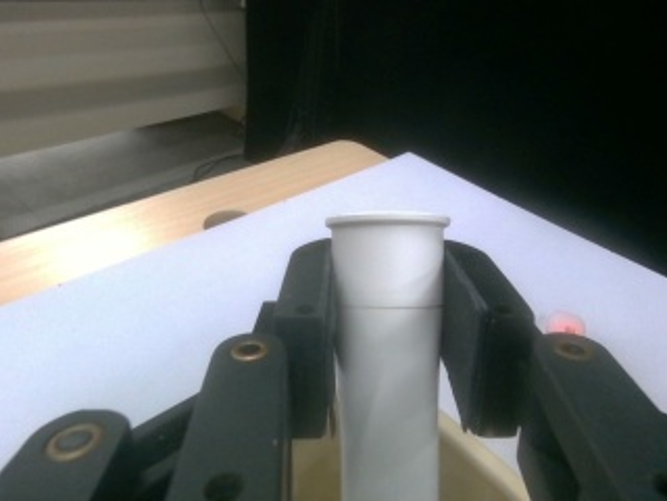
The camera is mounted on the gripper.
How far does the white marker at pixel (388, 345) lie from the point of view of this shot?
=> Around 86 mm
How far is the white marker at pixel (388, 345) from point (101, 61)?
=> Around 1523 mm
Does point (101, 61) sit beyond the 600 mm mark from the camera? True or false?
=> True
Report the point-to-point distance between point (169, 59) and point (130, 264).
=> Around 1362 mm
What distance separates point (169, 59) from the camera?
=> Around 1474 mm
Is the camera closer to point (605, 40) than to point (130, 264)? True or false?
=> False
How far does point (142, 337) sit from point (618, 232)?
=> Around 799 mm
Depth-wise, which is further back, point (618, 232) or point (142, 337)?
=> Point (618, 232)
